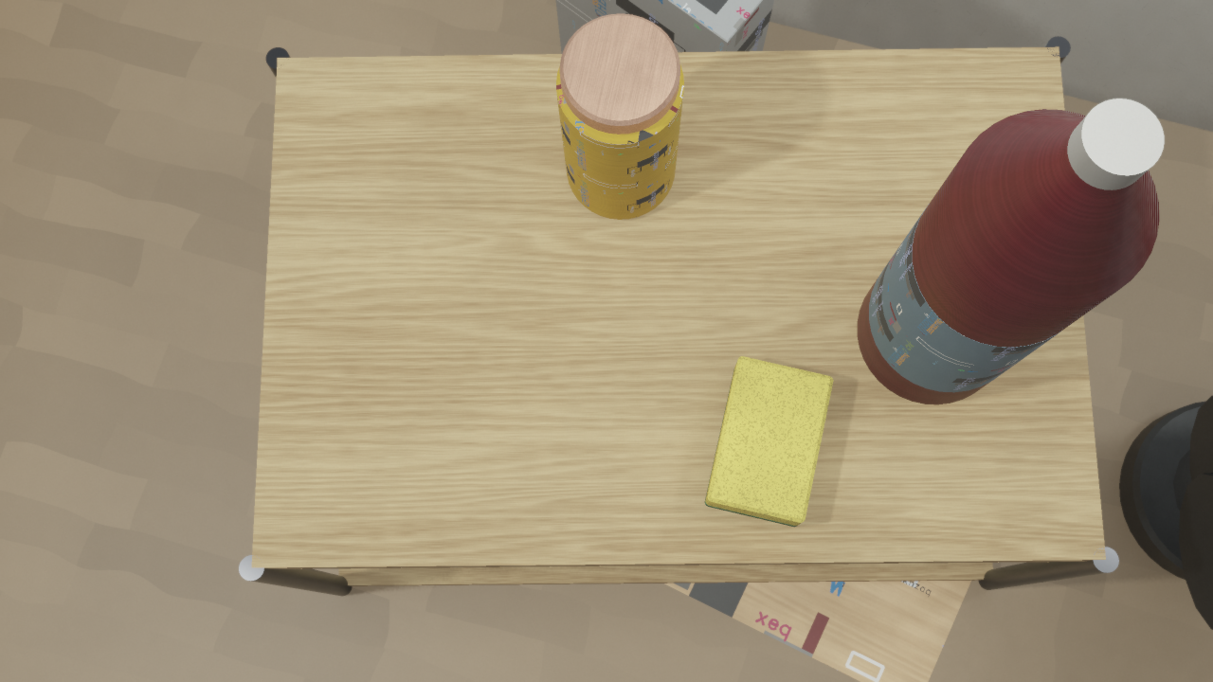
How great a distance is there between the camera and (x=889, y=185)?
0.807 metres

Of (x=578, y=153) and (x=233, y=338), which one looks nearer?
(x=578, y=153)

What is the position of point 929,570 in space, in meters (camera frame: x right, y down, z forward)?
(0.241, 0.172, 0.987)

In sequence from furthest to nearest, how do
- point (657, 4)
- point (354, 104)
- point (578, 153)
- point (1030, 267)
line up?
1. point (657, 4)
2. point (354, 104)
3. point (578, 153)
4. point (1030, 267)

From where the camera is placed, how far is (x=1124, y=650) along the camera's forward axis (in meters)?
0.987

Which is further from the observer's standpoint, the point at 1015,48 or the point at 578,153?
the point at 1015,48

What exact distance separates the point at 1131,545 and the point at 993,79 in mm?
400

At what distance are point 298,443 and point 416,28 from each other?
1.519 ft

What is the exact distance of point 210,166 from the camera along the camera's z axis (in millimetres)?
1083

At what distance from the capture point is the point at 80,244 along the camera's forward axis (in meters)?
1.070

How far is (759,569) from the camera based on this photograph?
0.989m

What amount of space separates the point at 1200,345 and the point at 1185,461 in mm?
116

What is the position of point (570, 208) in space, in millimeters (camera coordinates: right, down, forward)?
(-22, -81, 806)

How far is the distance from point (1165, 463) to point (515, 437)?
20.24 inches

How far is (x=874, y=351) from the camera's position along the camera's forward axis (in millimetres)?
754

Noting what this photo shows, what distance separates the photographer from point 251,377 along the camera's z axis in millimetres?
1043

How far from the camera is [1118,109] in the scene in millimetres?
485

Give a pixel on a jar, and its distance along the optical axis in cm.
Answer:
(620, 115), 66.0 cm
